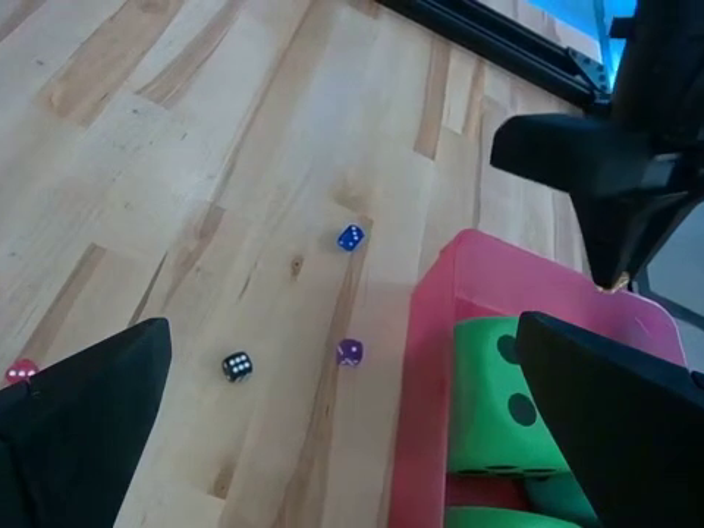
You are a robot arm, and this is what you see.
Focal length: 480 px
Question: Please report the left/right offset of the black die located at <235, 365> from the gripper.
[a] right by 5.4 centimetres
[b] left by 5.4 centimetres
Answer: [b] left by 5.4 centimetres

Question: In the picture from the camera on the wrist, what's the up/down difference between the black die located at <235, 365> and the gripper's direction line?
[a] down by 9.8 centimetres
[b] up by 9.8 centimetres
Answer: [a] down by 9.8 centimetres

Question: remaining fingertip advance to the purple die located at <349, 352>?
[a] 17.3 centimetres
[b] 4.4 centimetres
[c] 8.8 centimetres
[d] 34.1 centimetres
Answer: [a] 17.3 centimetres

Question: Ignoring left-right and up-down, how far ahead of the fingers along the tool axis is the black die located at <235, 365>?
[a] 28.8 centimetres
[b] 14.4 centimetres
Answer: [b] 14.4 centimetres

